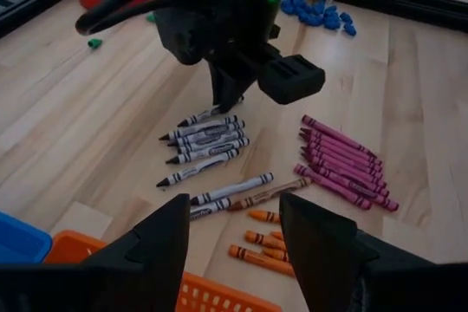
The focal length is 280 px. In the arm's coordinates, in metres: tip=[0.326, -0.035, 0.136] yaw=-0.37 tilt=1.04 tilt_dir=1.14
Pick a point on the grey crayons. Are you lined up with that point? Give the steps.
Grey crayons: pixel (204, 143)
Where the gripper would land if it went straight down: (214, 275)
Offset right in the picture ≈ -0.006 m
Offset up in the picture ≈ 0.150 m
Picture right, in the arm's axes = (cos(yaw), sin(yaw)) = (cos(-0.37), sin(-0.37)) = (0.932, -0.362)
Picture up, in the arm's axes = (-sin(yaw), cos(yaw)) = (0.362, 0.932)
Move = offset right × picture right + offset up × picture up = -0.006 × (0.932, -0.362) + 0.150 × (0.362, 0.932) = (0.049, 0.142) m
Goal = tip + move = (0.326, -0.035) + (0.049, 0.142) = (0.375, 0.107) m
Length of the move = √(0.049² + 0.142²) = 0.150 m
Lined up (within 0.02 m)? 0.150 ≥ 0.02, so no
